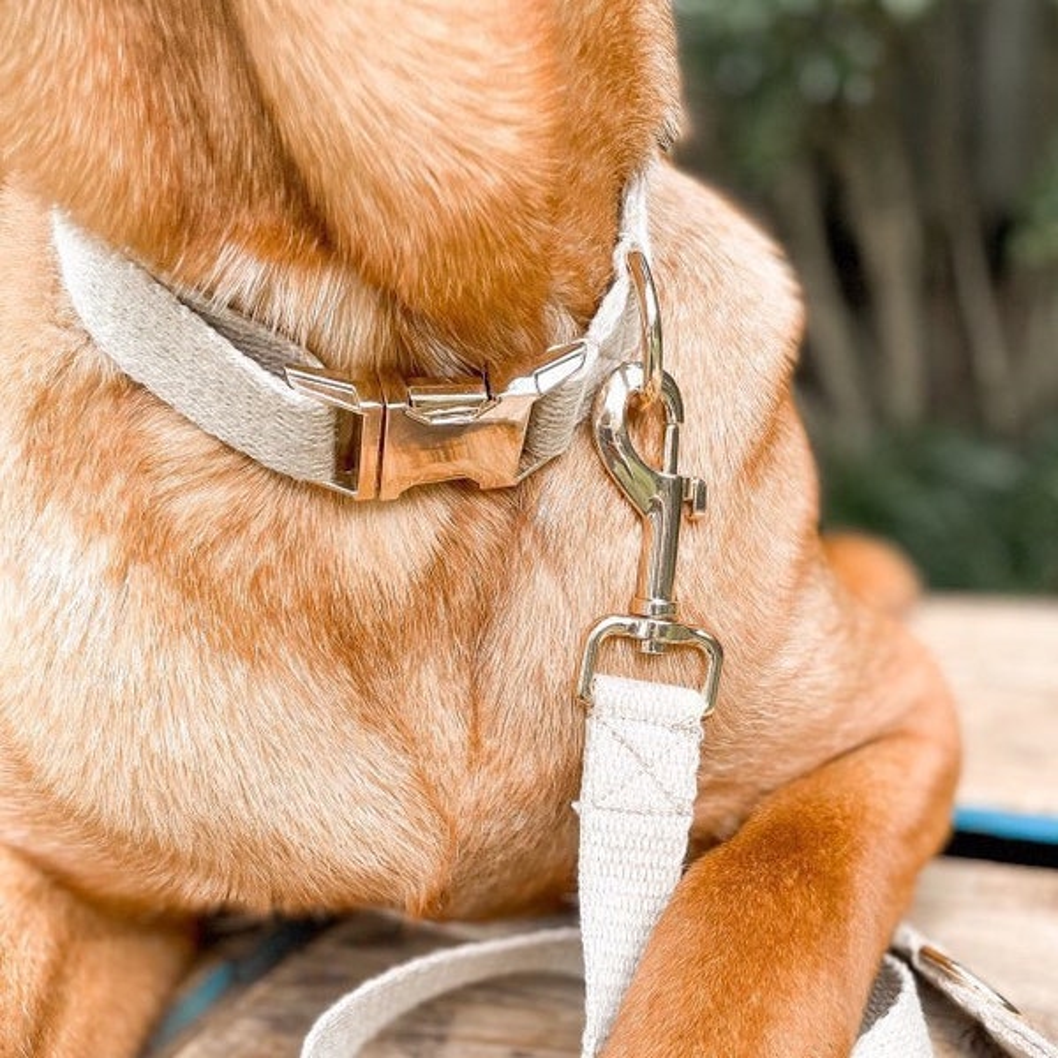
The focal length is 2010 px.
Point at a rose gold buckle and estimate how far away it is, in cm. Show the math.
Location: (431, 427)
Edge pixels: (335, 438), (579, 367)
Size in the image = √((579 − 335)² + (438 − 367)²) = 254 px
Actual size ≈ 5.3 cm
Depth = focal length × actual size / size in the image = 2010 × 5.3 / 254 = 41.9 cm
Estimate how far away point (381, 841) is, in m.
0.442
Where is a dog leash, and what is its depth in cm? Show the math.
Location: (648, 797)
Edge pixels: (598, 1051), (633, 247)
Size in the image = √((633 − 598)² + (1051 − 247)²) = 805 px
Actual size ≈ 17.6 cm
Depth = focal length × actual size / size in the image = 2010 × 17.6 / 805 = 43.9 cm
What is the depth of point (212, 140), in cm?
40.8
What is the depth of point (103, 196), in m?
0.403
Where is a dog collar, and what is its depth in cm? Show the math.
Location: (334, 406)
Edge pixels: (96, 342), (588, 401)
Size in the image = √((588 − 96)² + (401 − 342)²) = 496 px
Actual size ≈ 10.4 cm
Depth = focal length × actual size / size in the image = 2010 × 10.4 / 496 = 42.1 cm
